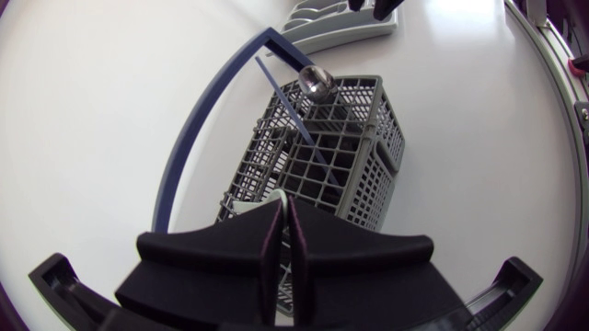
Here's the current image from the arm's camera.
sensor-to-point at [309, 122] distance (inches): 7.9
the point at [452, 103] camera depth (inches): 8.3
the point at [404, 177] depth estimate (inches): 8.8
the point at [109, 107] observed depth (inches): 17.5
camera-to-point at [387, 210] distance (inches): 8.7
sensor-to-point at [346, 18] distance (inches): 16.1
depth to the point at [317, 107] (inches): 7.8
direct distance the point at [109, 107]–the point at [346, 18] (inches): 27.1
